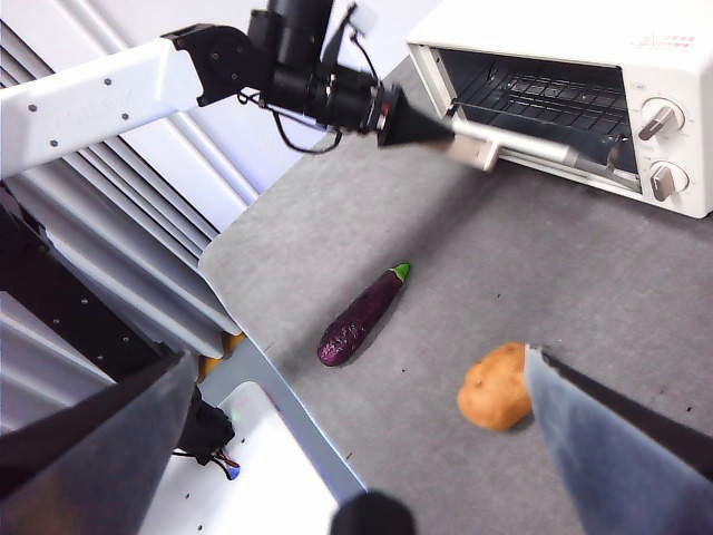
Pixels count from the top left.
The eggplant appears at a camera distance of 623 mm.
The range from the camera to the table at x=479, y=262 is 625 mm.
Measured end to end, the eggplant is approximately 172 mm.
In reality, the eggplant is 40 mm wide.
distance from the table to the eggplant at x=362, y=318 is roughly 161 mm
